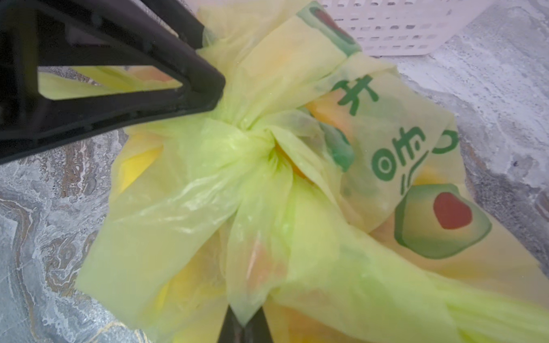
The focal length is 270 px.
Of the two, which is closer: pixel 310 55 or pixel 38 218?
pixel 310 55

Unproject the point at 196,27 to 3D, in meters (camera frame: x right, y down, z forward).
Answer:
(-0.035, -0.060, 0.114)

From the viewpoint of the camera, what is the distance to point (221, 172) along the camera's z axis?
0.314 feet

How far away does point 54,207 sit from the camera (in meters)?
0.22

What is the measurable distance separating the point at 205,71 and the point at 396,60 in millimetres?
222

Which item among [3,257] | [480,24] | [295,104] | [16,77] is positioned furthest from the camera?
[480,24]

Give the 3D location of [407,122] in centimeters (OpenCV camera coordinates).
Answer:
(5.5, -2.0, 12.1)

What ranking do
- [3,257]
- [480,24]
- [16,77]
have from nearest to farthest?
[16,77], [3,257], [480,24]

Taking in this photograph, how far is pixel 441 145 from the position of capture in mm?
141

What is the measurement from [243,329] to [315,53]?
0.311 feet

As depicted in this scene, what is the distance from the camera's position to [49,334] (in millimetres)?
189

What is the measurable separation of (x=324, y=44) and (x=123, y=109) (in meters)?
0.08

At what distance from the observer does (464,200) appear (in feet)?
0.46

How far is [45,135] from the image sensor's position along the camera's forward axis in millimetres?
77

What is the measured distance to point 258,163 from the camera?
9.7 cm

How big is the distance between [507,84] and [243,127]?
0.833ft

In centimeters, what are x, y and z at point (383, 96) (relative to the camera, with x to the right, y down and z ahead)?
(4.4, -2.9, 11.7)

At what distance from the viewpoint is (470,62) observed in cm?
25.4

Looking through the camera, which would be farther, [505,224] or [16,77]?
[505,224]

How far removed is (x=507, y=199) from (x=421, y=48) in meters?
0.12

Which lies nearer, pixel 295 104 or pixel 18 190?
pixel 295 104

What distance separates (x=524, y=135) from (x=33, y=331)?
393 millimetres

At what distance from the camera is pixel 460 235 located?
0.14 metres
